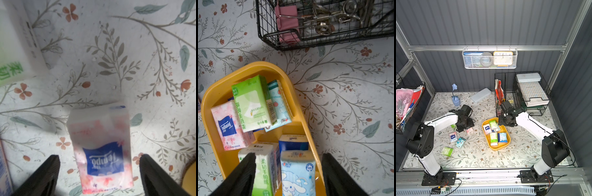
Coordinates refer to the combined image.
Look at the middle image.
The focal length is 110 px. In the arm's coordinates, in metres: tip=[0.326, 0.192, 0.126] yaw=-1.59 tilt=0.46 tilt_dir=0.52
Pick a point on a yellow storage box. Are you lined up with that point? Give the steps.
Yellow storage box: pixel (206, 105)
Going straight down, the gripper lands at: (306, 118)
Error right in the image ≈ -0.165 m
Error up in the image ≈ 0.028 m
Image right, in the arm's axes = (cos(yaw), sin(yaw)) = (cos(-1.59), sin(-1.59)) = (-0.019, -1.000)
Image up, in the arm's axes = (-sin(yaw), cos(yaw)) = (1.000, -0.019)
Move = error right * image right + error up * image up = -0.165 * (-0.019, -1.000) + 0.028 * (1.000, -0.019) = (0.031, 0.164) m
Goal = tip + move = (0.326, 0.192) + (0.031, 0.164) = (0.357, 0.356) m
Length of the move = sqrt(0.031^2 + 0.164^2) = 0.167 m
Lined up (within 0.02 m)? 0.167 >= 0.02, so no
